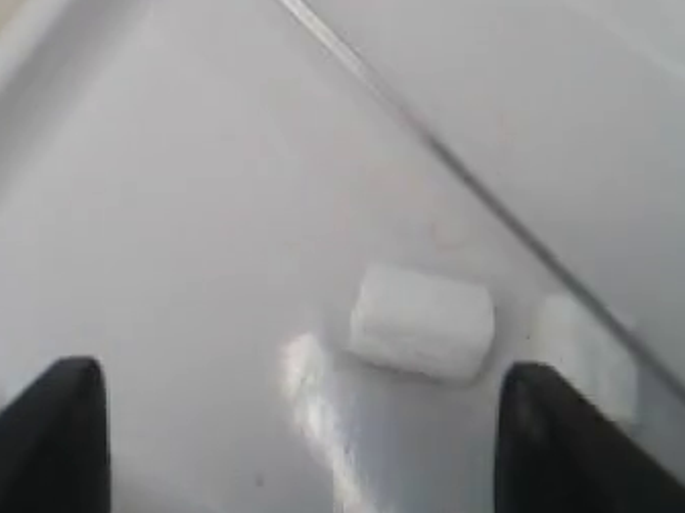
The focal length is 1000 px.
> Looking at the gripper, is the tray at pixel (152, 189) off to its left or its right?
Left.
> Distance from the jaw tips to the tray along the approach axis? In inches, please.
Approximately 3.6 inches.
